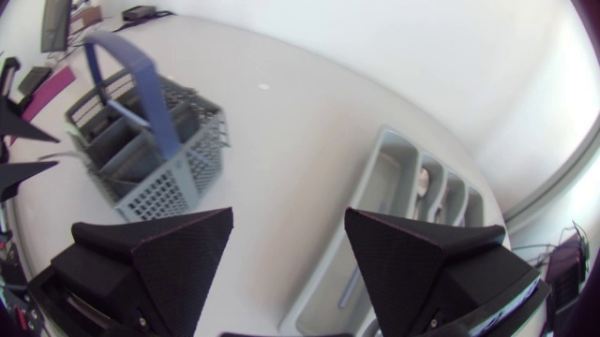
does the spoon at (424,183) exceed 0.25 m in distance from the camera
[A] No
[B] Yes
[B] Yes

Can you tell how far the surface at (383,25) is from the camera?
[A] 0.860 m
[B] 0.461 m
[B] 0.461 m

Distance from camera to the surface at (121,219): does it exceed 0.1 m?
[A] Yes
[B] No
[A] Yes

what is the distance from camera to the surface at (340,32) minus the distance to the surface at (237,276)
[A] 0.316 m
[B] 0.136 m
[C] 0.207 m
[A] 0.316 m

